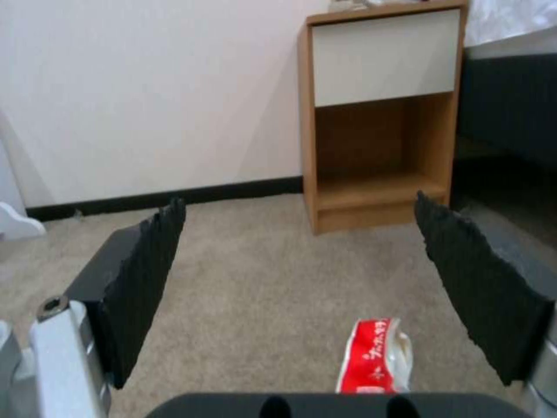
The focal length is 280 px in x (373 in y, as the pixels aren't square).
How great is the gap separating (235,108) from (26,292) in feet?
2.366

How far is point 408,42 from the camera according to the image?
0.677 m

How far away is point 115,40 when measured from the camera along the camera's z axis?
0.954 metres

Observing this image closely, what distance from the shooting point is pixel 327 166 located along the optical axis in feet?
3.524

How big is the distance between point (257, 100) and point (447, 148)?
614 mm

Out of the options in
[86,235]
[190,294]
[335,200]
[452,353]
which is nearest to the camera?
[452,353]

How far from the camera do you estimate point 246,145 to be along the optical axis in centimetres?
106.4

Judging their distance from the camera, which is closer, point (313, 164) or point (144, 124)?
point (313, 164)

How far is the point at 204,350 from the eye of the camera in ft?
1.689

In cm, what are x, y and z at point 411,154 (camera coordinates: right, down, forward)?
(46.2, -14.4, 98.4)

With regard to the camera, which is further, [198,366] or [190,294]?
[190,294]

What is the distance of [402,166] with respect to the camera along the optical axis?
3.330 feet

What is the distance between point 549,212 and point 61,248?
1473mm

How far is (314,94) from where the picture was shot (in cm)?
71.3

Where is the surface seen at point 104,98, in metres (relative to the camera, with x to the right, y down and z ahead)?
(-0.621, -0.295, 1.007)

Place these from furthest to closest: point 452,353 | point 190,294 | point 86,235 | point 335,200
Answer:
point 86,235, point 335,200, point 190,294, point 452,353

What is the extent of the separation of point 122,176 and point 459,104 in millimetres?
1141

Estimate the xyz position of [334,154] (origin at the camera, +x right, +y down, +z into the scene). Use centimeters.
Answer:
(21.0, -15.3, 106.3)

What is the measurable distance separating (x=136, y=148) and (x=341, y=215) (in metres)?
0.780

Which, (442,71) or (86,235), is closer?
(442,71)

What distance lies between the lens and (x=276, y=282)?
0.658 meters

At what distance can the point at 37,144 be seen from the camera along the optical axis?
41.29 inches

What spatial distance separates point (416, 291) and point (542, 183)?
28.05 inches
